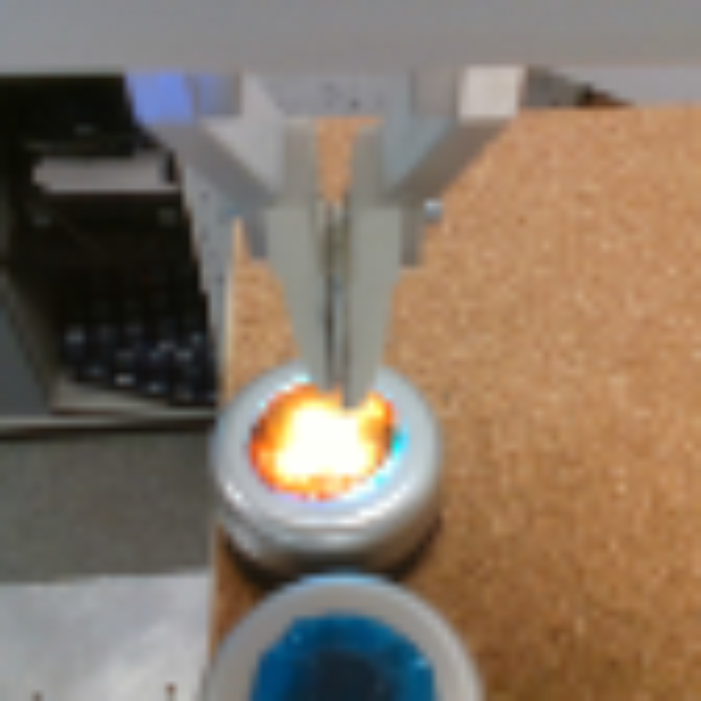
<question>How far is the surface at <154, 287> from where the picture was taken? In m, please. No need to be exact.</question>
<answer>1.93 m.</answer>
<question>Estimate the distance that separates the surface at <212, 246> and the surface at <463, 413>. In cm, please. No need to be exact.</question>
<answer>87 cm.</answer>
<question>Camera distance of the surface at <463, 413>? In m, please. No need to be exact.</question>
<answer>0.30 m.</answer>
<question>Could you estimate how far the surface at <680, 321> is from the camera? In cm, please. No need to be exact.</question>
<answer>33 cm.</answer>
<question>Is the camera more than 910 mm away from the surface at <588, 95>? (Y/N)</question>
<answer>Y.</answer>
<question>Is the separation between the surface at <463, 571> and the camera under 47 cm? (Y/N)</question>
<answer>Y.</answer>
